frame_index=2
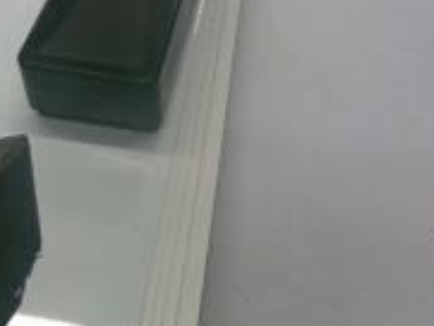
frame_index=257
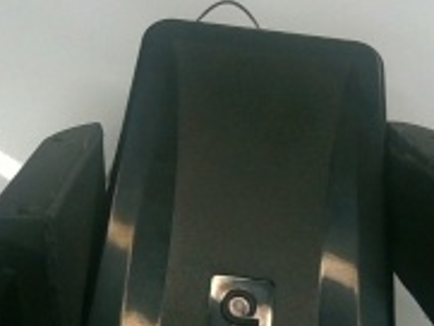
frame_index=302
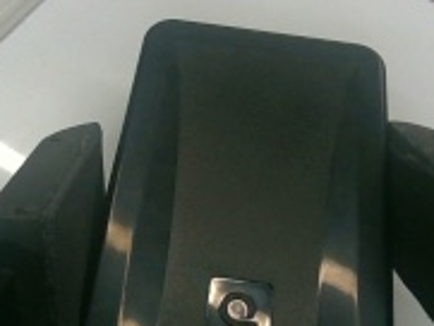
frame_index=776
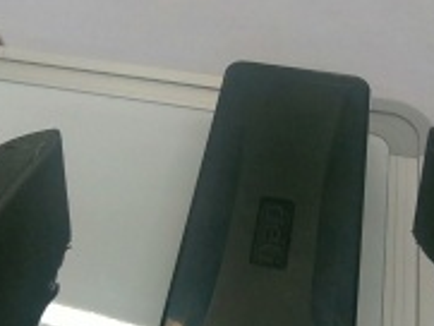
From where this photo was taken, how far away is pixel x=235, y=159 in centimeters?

16.2

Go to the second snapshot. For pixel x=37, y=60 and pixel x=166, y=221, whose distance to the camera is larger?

pixel x=37, y=60

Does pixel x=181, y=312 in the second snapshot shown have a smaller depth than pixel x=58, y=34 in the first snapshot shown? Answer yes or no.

Yes

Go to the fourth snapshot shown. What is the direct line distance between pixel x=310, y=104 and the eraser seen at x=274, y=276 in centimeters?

6.1

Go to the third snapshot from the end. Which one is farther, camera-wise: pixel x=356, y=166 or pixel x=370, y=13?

pixel x=370, y=13

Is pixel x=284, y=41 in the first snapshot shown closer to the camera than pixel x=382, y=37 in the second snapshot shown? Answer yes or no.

No

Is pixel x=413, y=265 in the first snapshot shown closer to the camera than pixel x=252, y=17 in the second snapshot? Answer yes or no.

No

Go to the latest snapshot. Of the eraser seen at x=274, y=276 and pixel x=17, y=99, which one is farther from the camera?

pixel x=17, y=99

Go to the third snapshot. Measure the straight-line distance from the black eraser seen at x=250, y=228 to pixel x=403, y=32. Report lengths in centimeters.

9.7

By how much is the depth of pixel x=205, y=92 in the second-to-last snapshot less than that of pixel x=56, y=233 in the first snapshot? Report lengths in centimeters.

8.6

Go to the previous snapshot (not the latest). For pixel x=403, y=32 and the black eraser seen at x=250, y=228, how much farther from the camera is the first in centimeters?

7.0

